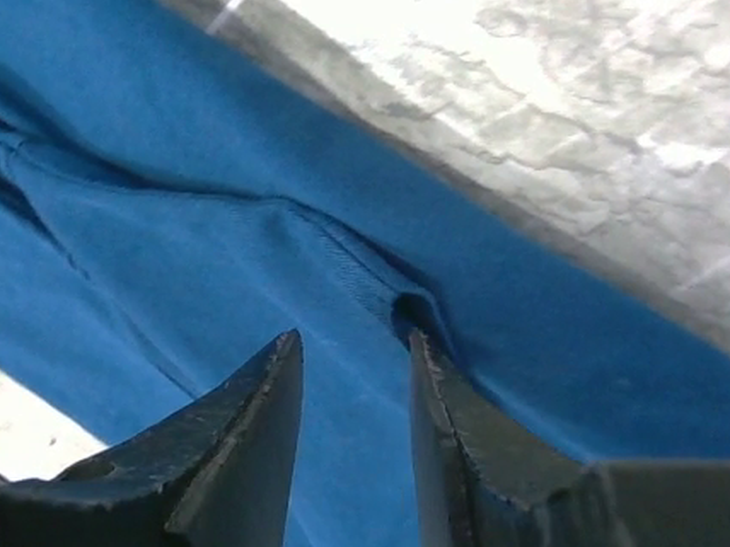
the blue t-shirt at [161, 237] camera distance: 0.192 m.
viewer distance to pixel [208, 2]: 0.174 m.
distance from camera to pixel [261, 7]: 0.170 m.
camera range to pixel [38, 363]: 0.284 m.
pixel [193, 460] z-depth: 0.081 m.
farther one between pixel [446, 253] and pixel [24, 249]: Pixel [24, 249].
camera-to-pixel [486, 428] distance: 0.092 m.
